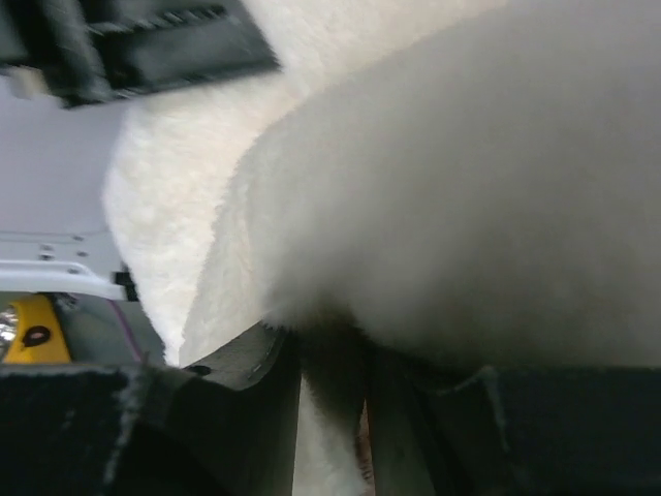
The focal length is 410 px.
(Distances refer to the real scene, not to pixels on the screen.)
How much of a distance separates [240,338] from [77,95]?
11.6 centimetres

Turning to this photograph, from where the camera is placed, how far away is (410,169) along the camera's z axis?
0.397ft

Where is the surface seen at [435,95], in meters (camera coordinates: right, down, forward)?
(0.032, -0.045, 0.124)

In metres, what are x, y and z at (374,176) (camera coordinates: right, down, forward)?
(0.013, -0.021, 0.125)

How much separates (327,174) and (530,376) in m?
0.106

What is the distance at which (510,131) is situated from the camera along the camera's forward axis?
11.4 cm

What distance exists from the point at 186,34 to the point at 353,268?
10.9 cm

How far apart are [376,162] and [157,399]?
0.337 feet

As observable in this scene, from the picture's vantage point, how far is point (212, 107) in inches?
6.65

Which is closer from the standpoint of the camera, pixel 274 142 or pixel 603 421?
pixel 603 421

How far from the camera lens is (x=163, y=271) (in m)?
0.210

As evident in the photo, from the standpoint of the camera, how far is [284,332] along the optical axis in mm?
101

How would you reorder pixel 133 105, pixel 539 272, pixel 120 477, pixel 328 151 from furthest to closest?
pixel 133 105
pixel 328 151
pixel 539 272
pixel 120 477

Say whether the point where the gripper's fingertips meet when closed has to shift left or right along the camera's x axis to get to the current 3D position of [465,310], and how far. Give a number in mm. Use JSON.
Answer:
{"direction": "right", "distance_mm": 37}

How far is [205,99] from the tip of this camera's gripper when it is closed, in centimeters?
9.4

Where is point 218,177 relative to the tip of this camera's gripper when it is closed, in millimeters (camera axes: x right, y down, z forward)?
(-49, -46, 29)

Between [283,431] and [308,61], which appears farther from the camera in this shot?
[308,61]

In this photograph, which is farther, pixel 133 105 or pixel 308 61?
pixel 133 105

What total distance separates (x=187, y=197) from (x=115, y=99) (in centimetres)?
5.2

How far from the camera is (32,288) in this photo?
1.271 ft

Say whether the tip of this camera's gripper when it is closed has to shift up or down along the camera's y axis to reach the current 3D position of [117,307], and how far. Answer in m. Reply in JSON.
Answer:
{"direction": "down", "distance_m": 0.086}

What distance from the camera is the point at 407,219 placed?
0.117m

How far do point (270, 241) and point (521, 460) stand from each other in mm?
117

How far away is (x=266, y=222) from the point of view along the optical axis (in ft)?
0.471

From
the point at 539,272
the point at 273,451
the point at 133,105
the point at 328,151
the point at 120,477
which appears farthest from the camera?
the point at 133,105

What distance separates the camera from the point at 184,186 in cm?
18.8

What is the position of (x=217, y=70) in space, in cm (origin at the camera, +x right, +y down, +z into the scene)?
(-4.4, -6.6, 15.6)
